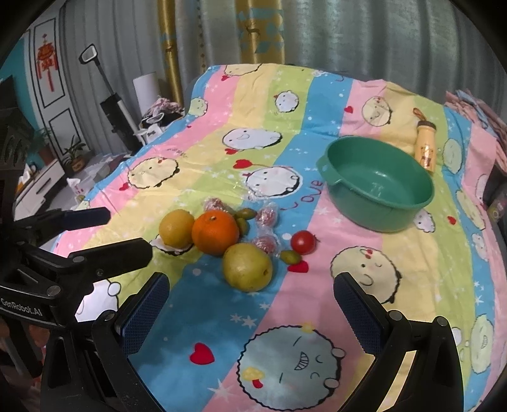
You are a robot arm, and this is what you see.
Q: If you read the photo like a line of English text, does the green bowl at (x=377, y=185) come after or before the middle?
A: After
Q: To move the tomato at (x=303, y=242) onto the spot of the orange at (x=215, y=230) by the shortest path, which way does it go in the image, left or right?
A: Left
